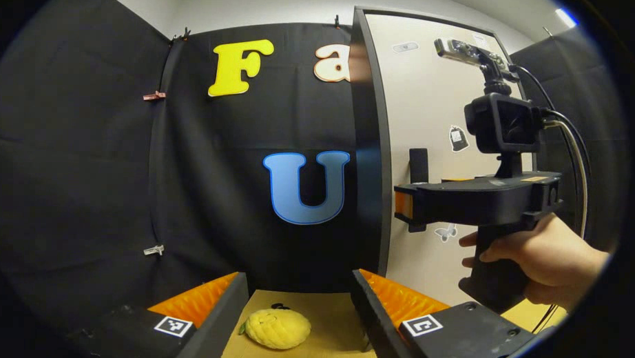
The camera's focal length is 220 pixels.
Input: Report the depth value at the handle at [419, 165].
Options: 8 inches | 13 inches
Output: 13 inches
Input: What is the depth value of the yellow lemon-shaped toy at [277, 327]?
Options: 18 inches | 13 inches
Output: 18 inches
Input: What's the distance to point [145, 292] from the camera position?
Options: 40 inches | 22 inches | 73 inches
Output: 22 inches
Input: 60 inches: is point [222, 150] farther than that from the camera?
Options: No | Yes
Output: No
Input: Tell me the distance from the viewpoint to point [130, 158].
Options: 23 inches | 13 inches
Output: 23 inches
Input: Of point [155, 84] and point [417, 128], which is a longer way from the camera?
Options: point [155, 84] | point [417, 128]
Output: point [155, 84]
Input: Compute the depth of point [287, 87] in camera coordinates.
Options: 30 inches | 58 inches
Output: 30 inches
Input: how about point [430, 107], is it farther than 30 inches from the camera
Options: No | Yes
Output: No
